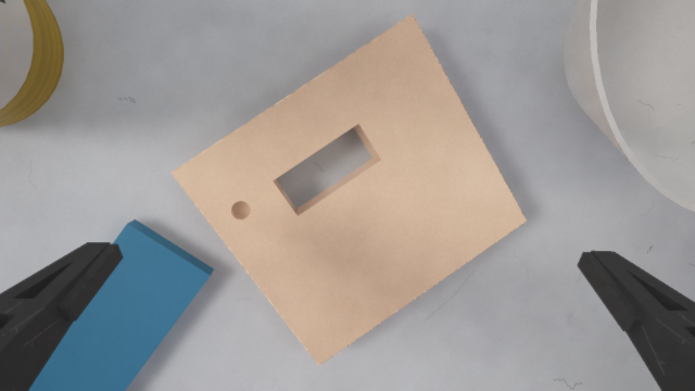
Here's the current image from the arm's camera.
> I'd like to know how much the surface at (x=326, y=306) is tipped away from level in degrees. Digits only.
0
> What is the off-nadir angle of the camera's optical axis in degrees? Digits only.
12
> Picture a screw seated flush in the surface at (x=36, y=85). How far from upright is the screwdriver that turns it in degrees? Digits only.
90
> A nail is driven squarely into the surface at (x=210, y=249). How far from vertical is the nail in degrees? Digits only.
0
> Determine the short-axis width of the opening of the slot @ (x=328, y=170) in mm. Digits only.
14
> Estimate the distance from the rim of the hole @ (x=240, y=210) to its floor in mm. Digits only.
3
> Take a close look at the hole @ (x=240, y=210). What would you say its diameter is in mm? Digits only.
6
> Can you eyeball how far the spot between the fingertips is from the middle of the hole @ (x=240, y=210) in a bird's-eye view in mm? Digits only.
28
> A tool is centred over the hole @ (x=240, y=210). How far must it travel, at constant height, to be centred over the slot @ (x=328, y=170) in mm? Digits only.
31
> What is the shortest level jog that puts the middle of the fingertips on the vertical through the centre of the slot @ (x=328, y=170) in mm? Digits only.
14
